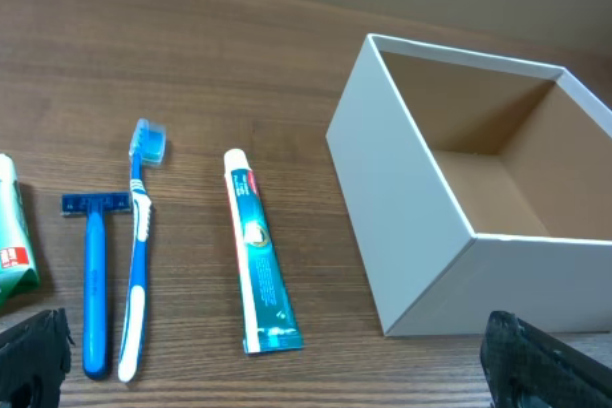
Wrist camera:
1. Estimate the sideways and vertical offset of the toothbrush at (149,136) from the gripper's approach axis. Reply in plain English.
The gripper should go 9.7 centimeters to the left and 4.1 centimeters down.
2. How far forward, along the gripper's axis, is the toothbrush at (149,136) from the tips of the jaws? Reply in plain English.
23.2 centimeters ahead.
